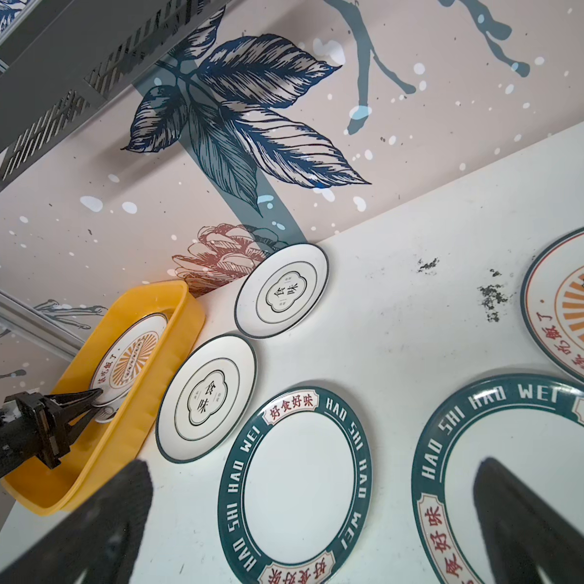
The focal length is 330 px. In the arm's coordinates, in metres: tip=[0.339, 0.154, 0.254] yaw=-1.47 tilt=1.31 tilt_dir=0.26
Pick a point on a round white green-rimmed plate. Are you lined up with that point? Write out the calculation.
Round white green-rimmed plate: pixel (300, 465)
Going straight down, the gripper lands at: (470, 575)
Offset right in the picture ≈ -0.145 m
Offset up in the picture ≈ 0.096 m
Picture right, in the arm's axes = (cos(yaw), sin(yaw)) = (cos(-1.47), sin(-1.47)) = (0.101, -0.995)
Picture up, in the arm's axes = (-sin(yaw), cos(yaw)) = (0.995, 0.101)
Move = offset right × picture right + offset up × picture up = -0.145 × (0.101, -0.995) + 0.096 × (0.995, 0.101) = (0.081, 0.154) m
Goal = tip + move = (0.339, 0.154) + (0.081, 0.154) = (0.420, 0.308) m
Length of the move = √(0.081² + 0.154²) = 0.174 m
Lined up (within 0.02 m)? 0.174 ≥ 0.02, so no
